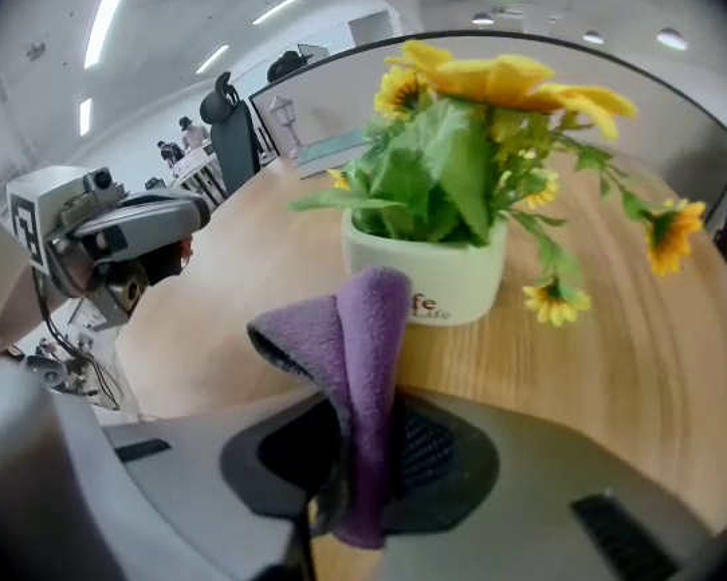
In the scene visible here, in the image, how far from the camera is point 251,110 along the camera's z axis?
514 millimetres

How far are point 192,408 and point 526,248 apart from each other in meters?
0.374

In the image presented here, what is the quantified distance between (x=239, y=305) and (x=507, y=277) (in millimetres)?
284

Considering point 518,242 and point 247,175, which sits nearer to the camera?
point 518,242

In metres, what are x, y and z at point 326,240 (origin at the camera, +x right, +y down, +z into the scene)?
(-0.046, -0.062, 0.245)

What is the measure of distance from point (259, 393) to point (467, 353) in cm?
16.9

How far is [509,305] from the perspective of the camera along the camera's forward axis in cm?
14.5

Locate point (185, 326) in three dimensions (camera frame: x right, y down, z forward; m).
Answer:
(-0.243, 0.052, 0.222)

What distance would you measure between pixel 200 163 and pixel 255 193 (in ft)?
10.259

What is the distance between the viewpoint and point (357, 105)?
449 millimetres

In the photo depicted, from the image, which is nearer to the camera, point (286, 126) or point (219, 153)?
point (286, 126)

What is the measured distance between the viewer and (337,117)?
19.40 inches

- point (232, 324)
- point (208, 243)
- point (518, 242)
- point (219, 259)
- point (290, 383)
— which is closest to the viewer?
point (290, 383)

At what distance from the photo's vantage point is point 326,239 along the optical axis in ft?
0.807

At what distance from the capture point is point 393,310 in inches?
3.52

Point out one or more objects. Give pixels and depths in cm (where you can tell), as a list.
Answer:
- white pot (441, 273)
- purple cloth (362, 348): 8.3 cm

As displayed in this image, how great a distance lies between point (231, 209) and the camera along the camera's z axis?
42.1 centimetres

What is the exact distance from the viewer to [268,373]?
0.525 ft
